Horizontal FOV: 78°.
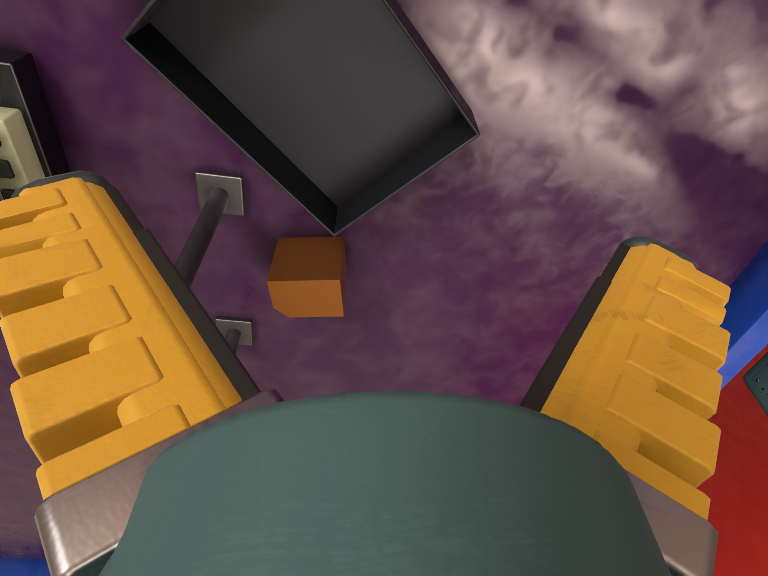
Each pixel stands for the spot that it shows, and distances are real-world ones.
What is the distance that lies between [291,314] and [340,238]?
0.312 ft

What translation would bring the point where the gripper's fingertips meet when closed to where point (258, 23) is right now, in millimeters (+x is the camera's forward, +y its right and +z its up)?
(251, -95, 197)

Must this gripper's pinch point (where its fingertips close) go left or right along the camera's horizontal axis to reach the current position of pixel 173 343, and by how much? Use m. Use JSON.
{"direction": "left", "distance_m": 0.028}

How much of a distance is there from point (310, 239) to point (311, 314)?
3.18 inches

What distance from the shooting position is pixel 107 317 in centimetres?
7.0

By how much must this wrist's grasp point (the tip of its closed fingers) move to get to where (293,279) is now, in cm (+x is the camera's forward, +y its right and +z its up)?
(34.1, -8.5, 0.1)

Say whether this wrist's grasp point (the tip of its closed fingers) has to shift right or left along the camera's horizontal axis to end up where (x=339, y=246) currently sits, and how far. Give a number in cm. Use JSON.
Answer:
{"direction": "left", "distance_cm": 4.4}

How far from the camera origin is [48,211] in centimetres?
8.7

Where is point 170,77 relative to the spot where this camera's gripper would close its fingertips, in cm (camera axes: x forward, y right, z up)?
(23.6, -15.7, 14.9)

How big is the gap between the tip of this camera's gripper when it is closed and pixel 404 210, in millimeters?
377

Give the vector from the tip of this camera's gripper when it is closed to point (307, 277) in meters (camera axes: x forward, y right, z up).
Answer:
(0.343, -0.072, 0.003)

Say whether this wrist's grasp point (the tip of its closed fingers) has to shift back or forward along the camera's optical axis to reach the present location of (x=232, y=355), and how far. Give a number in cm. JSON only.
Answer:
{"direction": "back", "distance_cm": 4.6}

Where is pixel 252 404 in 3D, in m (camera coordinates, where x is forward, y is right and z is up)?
(0.061, -0.017, -0.015)

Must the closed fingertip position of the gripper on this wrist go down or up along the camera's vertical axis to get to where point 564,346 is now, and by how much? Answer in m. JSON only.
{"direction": "down", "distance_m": 0.018}

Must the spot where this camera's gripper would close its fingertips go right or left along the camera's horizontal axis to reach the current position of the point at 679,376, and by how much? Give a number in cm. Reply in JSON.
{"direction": "right", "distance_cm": 5.1}

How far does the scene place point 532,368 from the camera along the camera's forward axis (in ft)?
2.175

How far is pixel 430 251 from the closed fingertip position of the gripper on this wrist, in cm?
41.0

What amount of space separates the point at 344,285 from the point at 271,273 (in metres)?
0.080

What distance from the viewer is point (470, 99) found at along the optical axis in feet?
1.353

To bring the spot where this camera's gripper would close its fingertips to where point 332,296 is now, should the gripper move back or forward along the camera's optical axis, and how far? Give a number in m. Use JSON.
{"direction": "forward", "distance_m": 0.354}
